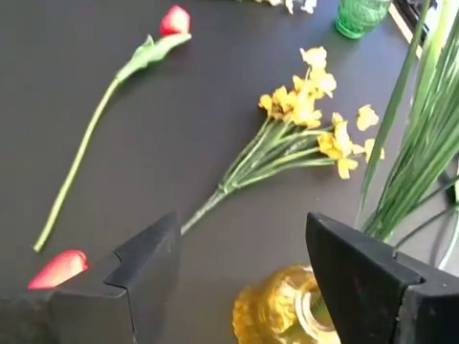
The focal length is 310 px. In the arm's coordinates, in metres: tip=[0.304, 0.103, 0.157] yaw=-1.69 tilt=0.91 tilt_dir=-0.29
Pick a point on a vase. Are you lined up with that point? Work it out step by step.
Vase: at (286, 306)
Going straight down, the gripper lands at: (190, 300)
Error right in the image ≈ 0.050 m
Error up in the image ≈ -0.014 m
Image right, in the arm's axes = (cos(yaw), sin(yaw)) = (cos(-1.69), sin(-1.69)) = (-0.119, -0.993)
Image up, in the arm's axes = (-sin(yaw), cos(yaw)) = (0.993, -0.119)
Move = error right × image right + error up × image up = 0.050 × (-0.119, -0.993) + (-0.014) × (0.993, -0.119) = (-0.020, -0.048) m
Target = tip + move = (0.304, 0.103) + (-0.020, -0.048) = (0.284, 0.055) m
Length of the move = √((-0.020)² + (-0.048)²) = 0.052 m
Lined up (within 0.02 m)? 0.052 ≥ 0.02, so no
